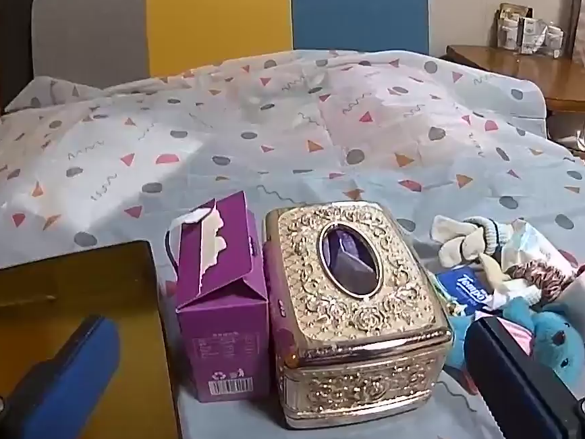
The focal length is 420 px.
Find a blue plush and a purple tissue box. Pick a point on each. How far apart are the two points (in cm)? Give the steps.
Blue plush: at (558, 343), depth ≈ 27.3 cm
Purple tissue box: at (220, 309), depth ≈ 25.6 cm
Offset across the image ≈ 26.9 cm
Depth offset = 27.3 - 25.6 = 1.7 cm
Total distance = √(offset across the image² + depth offset²) = √(26.9² + 1.7²) = 27.0 cm
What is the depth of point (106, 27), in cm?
99.3
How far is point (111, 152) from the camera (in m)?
0.653
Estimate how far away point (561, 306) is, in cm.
31.0
